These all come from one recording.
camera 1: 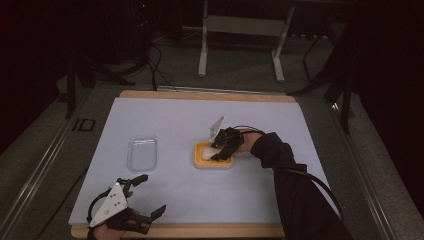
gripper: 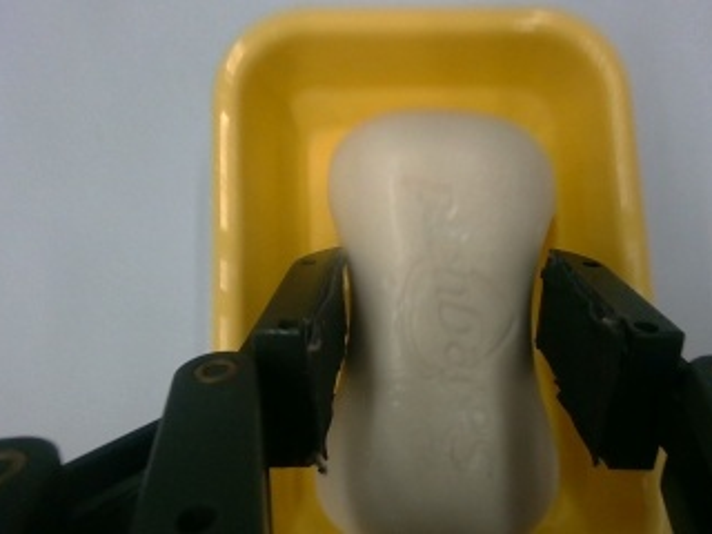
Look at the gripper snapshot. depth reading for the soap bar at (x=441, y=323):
0.079 m
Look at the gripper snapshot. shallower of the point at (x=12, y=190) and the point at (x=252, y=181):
the point at (x=252, y=181)
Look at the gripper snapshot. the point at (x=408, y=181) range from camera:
0.082 m
